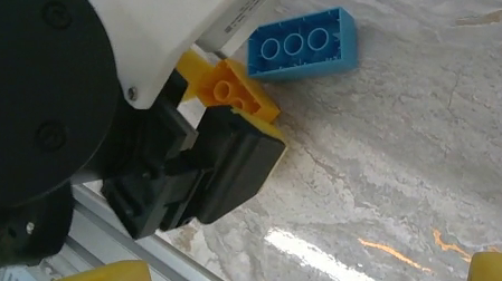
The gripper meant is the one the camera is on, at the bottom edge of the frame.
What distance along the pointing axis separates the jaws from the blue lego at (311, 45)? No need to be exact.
Close to 17 cm.
